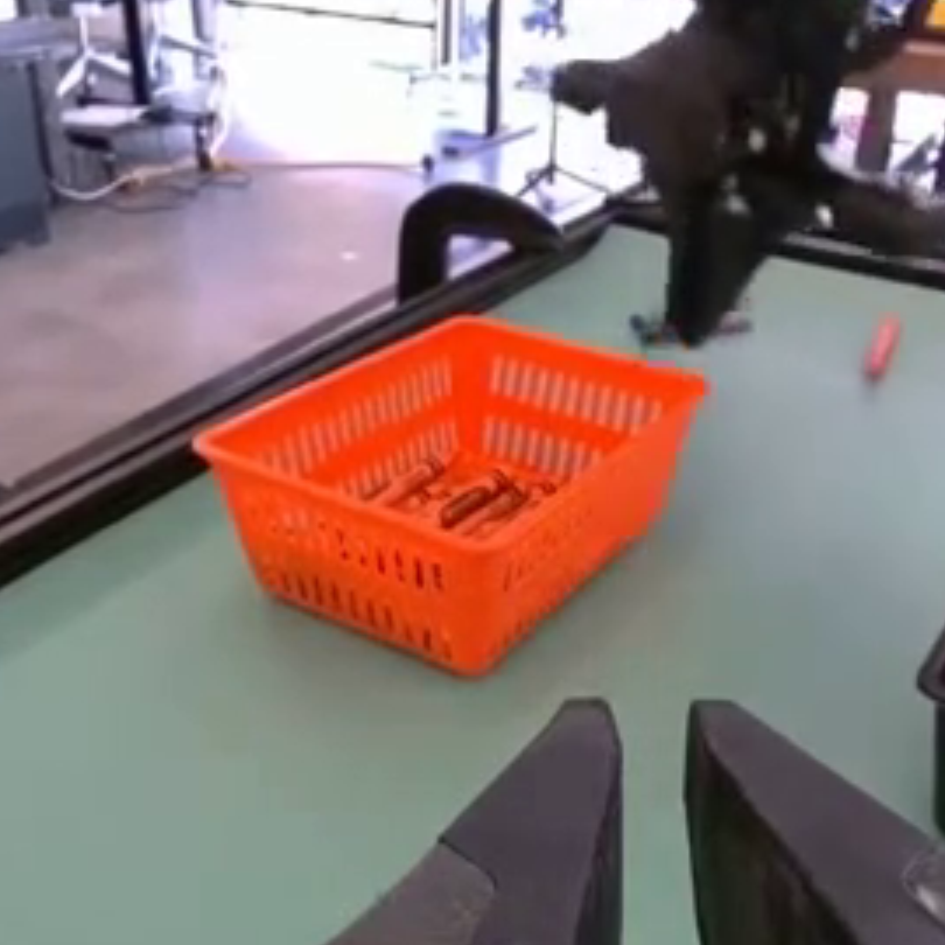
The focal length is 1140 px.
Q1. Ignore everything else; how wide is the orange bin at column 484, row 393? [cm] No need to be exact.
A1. ~17cm

